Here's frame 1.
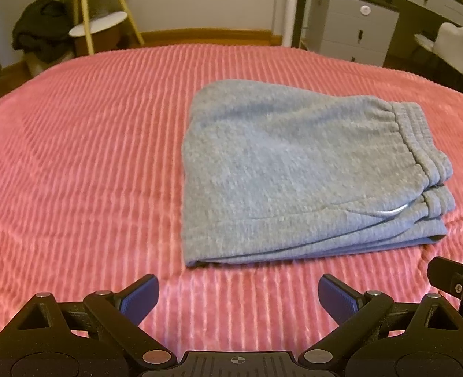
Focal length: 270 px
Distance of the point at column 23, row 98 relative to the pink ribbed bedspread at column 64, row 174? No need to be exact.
0.35 metres
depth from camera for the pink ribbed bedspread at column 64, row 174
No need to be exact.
0.33 metres
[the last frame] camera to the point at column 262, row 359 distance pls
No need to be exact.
0.06 metres
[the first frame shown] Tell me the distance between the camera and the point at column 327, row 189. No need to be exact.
0.27 metres
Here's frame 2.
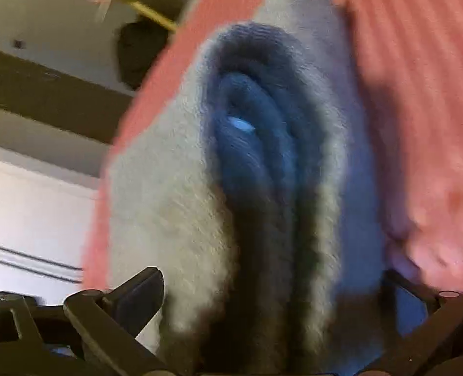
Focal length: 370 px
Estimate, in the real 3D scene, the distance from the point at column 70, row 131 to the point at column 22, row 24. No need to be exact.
1.51 metres
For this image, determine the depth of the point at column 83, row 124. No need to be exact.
3.39 metres
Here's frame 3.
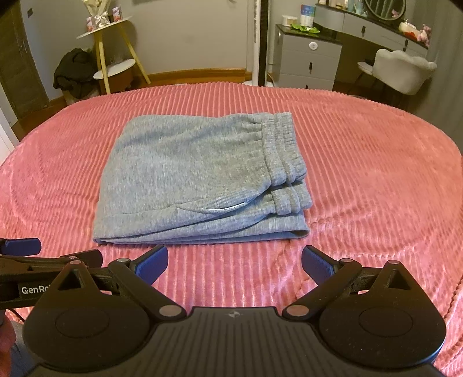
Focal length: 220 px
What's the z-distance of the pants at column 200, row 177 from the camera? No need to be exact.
0.30 metres
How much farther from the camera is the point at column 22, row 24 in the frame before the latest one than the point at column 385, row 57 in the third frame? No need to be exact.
1.27 metres
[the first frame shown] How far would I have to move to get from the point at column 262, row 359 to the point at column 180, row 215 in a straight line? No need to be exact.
0.24 metres
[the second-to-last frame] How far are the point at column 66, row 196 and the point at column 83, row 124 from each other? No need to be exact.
1.73 metres
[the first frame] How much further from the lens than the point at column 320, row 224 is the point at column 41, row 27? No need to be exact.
0.99 metres
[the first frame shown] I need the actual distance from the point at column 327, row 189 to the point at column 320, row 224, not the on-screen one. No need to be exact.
0.05 metres
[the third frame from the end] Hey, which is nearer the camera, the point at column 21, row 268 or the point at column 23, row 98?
the point at column 21, row 268
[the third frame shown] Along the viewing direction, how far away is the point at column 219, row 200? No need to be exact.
0.26 metres
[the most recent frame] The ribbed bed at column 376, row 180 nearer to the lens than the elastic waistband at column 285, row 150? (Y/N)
N
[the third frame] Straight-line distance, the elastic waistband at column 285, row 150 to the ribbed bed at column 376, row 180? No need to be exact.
0.23 metres
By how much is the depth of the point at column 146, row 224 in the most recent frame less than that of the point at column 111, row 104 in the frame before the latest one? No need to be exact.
2.84 metres
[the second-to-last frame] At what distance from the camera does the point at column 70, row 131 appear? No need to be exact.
3.53 metres
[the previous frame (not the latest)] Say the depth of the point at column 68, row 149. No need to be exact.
3.59 metres
